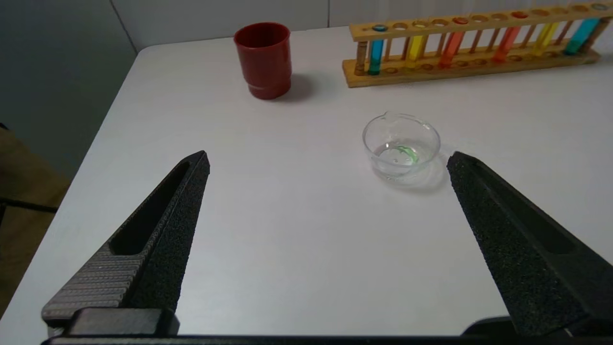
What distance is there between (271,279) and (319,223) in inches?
3.11

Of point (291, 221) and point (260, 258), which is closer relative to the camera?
point (260, 258)

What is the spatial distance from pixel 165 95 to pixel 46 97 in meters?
0.439

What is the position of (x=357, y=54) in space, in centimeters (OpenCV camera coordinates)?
(8.3, -17.6, 46.9)

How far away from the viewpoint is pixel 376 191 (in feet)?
1.202

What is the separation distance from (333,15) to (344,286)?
21.21 inches

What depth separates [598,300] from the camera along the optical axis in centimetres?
6.3

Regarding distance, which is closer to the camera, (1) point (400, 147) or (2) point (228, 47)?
(1) point (400, 147)

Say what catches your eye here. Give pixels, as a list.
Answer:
- beaker (401, 146)

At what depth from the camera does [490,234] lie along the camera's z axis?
3.77 inches

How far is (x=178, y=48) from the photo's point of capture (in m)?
0.612

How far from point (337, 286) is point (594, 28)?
549 mm

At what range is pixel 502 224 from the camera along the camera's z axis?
3.49 inches

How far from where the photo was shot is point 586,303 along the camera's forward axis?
6.3 centimetres

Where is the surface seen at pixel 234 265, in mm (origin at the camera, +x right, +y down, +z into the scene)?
(-71, 99, 319)

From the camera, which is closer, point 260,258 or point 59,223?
point 260,258

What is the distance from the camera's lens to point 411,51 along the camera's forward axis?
1.580ft

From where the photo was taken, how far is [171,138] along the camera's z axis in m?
0.447
